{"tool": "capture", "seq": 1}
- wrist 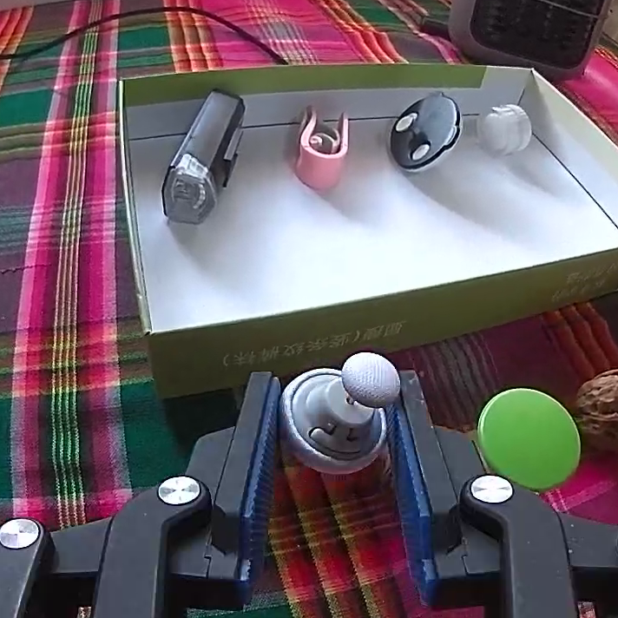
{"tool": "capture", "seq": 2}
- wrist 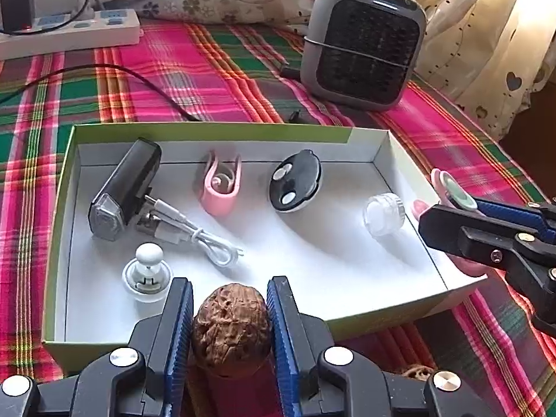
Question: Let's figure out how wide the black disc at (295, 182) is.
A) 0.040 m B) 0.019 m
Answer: A) 0.040 m

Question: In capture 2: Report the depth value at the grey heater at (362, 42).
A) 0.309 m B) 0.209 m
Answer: A) 0.309 m

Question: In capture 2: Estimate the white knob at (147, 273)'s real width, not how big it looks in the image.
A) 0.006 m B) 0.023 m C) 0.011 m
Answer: B) 0.023 m

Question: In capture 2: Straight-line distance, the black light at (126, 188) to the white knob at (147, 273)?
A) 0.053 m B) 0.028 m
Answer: A) 0.053 m

